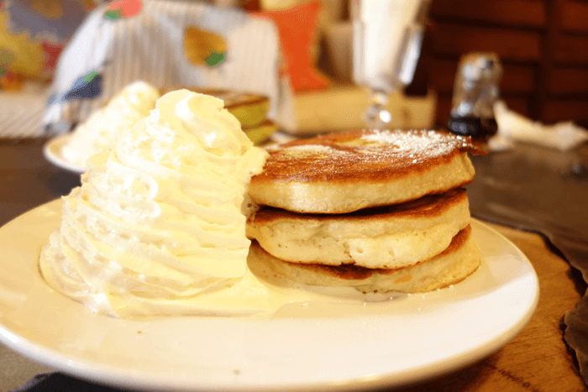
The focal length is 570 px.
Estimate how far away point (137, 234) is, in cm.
26.0
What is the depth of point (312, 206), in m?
0.278
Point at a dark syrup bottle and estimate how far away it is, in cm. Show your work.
Position in the image: (474, 128)
Edges: (447, 123), (497, 130)
Size in the image = √((497 − 447)² + (130 − 123)²) = 50 px
Real size ≈ 5.0 cm
Depth = focal length × real size / size in the image = 570 × 5.0 / 50 = 57.0 cm
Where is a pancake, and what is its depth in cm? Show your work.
Position in the image: (381, 278)
Edges: (252, 269), (479, 264)
Size in the image = √((479 − 252)² + (269 − 264)²) = 227 px
Real size ≈ 11.3 cm
Depth = focal length × real size / size in the image = 570 × 11.3 / 227 = 28.4 cm
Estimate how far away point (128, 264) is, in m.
0.255
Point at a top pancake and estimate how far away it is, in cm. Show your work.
Position in the image: (362, 170)
Edges: (249, 185), (483, 152)
Size in the image = √((483 − 249)² + (185 − 152)²) = 236 px
Real size ≈ 12.0 cm
Depth = focal length × real size / size in the image = 570 × 12.0 / 236 = 29.0 cm
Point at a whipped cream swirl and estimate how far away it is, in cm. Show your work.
Position in the image: (158, 211)
Edges: (82, 301), (235, 118)
Size in the image = √((235 − 82)² + (301 − 118)²) = 239 px
Real size ≈ 11.3 cm
Depth = focal length × real size / size in the image = 570 × 11.3 / 239 = 26.9 cm
